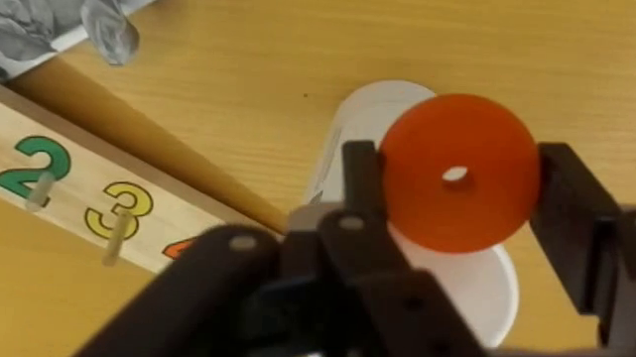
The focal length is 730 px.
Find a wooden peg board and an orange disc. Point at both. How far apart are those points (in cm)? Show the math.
Wooden peg board: pixel (26, 146), depth ~ 33.6 cm
Orange disc: pixel (457, 146), depth ~ 15.7 cm
Gap across the image ~ 16.7 cm
Depth gap = 33.6 - 15.7 = 17.9 cm
Straight-line distance = sqrt(gap across the image**2 + depth gap**2) = sqrt(16.7**2 + 17.9**2) = 24.5 cm
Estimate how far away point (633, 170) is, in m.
0.348
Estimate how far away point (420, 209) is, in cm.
15.9
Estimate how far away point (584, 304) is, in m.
0.140
